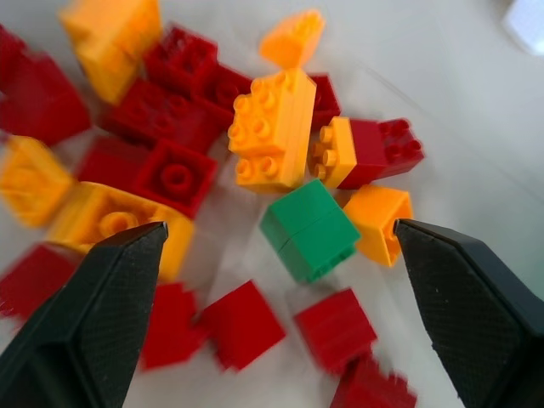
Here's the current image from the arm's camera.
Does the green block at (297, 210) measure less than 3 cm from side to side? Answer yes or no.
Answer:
Yes
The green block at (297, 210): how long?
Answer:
3.5 cm
